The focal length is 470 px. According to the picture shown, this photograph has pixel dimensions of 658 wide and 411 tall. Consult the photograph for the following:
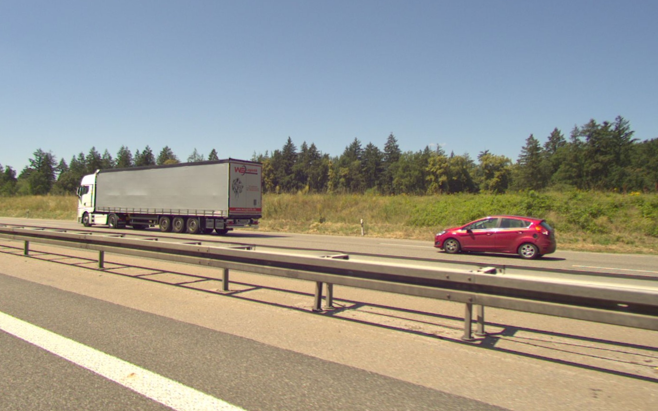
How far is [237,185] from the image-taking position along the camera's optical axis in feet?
76.7

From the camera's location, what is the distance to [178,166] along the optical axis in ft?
86.5

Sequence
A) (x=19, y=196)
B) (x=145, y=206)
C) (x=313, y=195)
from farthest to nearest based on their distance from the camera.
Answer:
(x=19, y=196), (x=313, y=195), (x=145, y=206)

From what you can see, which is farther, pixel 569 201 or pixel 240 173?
pixel 569 201

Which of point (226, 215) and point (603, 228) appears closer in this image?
point (603, 228)

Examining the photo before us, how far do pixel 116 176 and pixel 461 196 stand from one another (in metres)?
22.4

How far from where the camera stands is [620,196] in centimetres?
2564

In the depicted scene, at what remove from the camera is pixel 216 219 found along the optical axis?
79.6ft

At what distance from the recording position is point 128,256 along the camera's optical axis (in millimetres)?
11524

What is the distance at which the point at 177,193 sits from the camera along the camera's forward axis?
26.1m

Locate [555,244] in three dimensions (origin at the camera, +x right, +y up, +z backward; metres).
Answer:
(7.05, -1.19, -15.51)

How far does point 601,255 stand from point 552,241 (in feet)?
4.34

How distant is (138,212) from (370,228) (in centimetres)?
1493

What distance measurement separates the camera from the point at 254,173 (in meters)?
22.8

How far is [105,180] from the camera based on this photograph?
1218 inches

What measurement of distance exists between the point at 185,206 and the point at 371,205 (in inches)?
507

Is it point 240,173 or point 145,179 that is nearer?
point 240,173

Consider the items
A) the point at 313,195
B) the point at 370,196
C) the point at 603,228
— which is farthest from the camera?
the point at 313,195

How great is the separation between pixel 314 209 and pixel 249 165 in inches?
491

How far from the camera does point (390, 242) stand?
22524mm

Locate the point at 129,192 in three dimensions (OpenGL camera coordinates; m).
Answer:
(-12.78, 0.79, -29.09)

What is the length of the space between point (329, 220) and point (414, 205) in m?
5.90

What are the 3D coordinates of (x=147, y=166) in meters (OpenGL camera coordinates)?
(-11.11, 2.34, -27.86)
